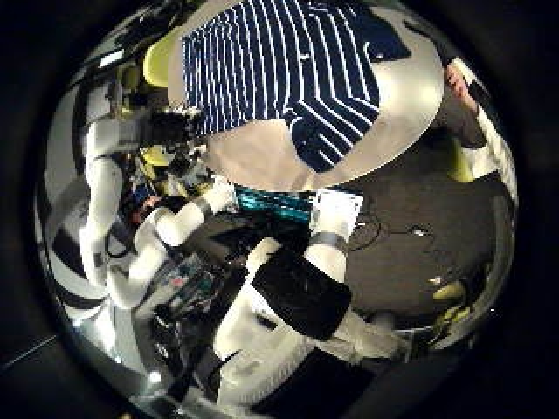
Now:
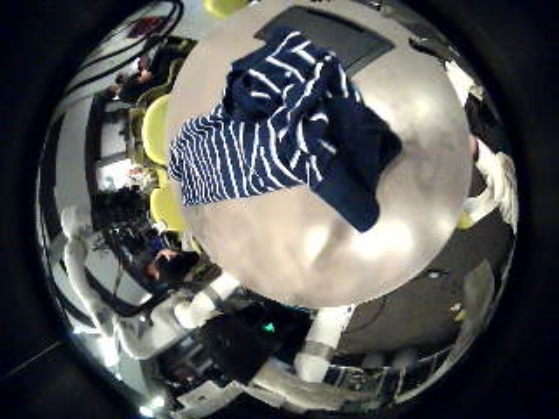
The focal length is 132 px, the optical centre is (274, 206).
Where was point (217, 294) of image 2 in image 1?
[208, 204]
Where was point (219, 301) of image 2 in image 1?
[209, 212]
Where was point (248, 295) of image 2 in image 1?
[239, 213]
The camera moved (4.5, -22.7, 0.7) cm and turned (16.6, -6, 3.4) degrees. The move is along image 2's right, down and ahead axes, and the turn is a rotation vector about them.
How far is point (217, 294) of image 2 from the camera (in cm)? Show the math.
Same point in image 1: (208, 204)
Lens distortion: too large to triangulate
Estimated depth ≈ 45.8 cm
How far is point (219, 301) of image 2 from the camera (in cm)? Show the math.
Same point in image 1: (209, 212)
Lens distortion: too large to triangulate
Estimated depth ≈ 45.0 cm
